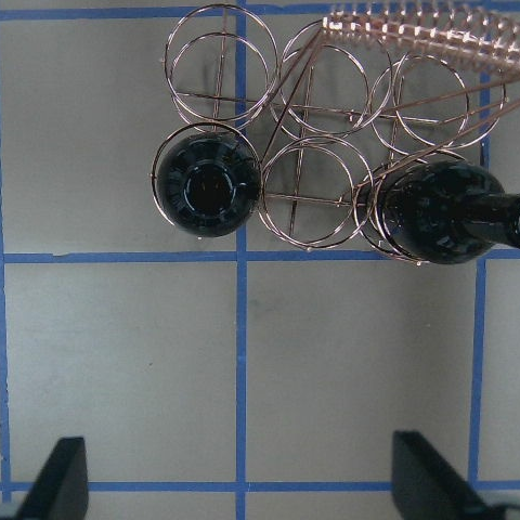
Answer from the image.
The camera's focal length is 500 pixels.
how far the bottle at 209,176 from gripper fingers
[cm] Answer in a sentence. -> The distance separating the bottle at 209,176 from the fingertips is 12.8cm.
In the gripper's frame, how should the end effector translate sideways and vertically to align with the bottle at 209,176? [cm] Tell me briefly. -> It's 0.7cm left and 9.1cm up in the gripper's frame.
